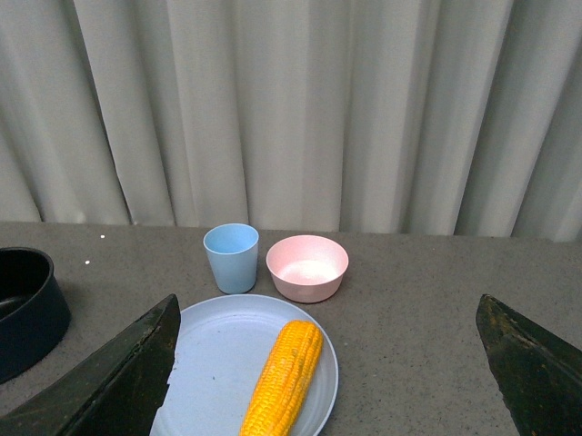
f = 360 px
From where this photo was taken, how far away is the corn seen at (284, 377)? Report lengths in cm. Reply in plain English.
The depth of the corn seen at (284, 377) is 35.3 cm.
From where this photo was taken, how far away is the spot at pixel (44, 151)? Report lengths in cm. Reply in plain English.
The depth of the spot at pixel (44, 151) is 63.1 cm.
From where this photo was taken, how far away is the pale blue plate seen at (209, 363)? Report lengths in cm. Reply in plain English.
The depth of the pale blue plate seen at (209, 363) is 42.3 cm.
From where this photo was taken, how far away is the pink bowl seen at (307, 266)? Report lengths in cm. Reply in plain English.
The depth of the pink bowl seen at (307, 266) is 58.1 cm.
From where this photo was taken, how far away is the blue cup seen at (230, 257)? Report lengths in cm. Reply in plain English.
The depth of the blue cup seen at (230, 257) is 48.4 cm.
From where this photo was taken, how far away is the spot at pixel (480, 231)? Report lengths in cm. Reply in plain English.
The depth of the spot at pixel (480, 231) is 67.9 cm.
